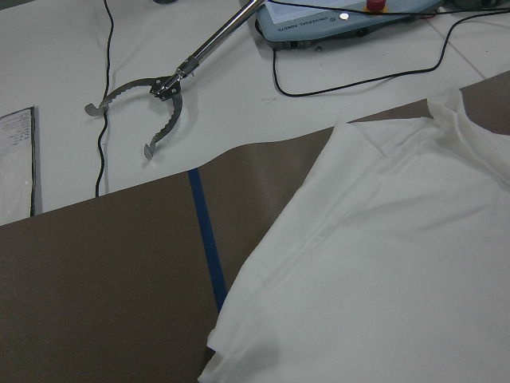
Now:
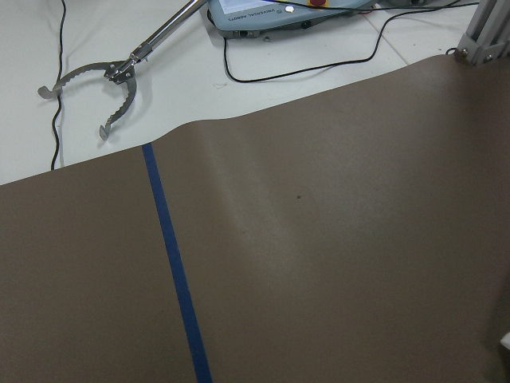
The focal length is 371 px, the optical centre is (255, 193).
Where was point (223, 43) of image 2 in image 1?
[272, 55]
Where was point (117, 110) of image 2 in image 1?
[162, 128]
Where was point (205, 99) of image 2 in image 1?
[253, 115]
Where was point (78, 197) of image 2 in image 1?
[120, 228]
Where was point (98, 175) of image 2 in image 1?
[142, 204]
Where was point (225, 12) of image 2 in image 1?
[275, 22]
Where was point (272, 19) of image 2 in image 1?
[325, 28]
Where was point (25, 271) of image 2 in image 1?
[64, 310]
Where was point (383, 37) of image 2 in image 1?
[450, 44]
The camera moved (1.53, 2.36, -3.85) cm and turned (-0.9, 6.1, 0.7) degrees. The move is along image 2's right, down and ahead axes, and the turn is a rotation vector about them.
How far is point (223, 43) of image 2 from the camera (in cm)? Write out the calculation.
In image 1: (272, 55)
Lens distortion: small
With the camera's turn undone = (272, 55) rotated by (0.9, -6.1, -0.7) degrees = (231, 48)
Disparity in x = 231 − 223 = 8 px, too small to triangulate
Depth by eye ≈ 63.2 cm
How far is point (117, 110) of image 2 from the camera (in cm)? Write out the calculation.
In image 1: (162, 128)
Lens distortion: small
With the camera's turn undone = (162, 128) rotated by (0.9, -6.1, -0.7) degrees = (117, 121)
Disparity in y = 121 − 110 = 11 px
Pixels from centre = 121 − 193 = -72 px
Depth = (focal length × move down − pixels from centre × move ahead) ÷ disparity = (371 × 2.36 − (-72) × (-3.85)) ÷ 11 = (875.56 − 277.2) ÷ 11 = 598.36 ÷ 11 = 54.4 cm
